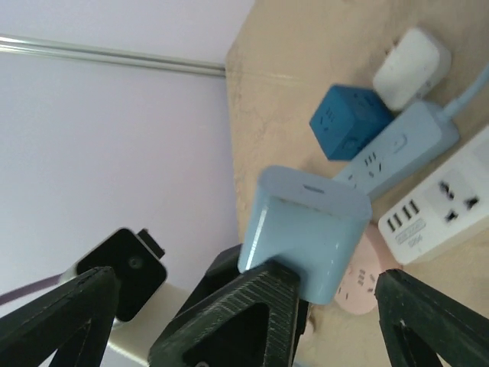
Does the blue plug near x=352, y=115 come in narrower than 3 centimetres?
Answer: no
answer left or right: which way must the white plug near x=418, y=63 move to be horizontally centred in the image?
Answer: left
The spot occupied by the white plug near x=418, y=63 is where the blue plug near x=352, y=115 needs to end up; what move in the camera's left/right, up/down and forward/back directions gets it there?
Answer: right: 5.3 centimetres, up: 4.3 centimetres, back: 2.1 centimetres
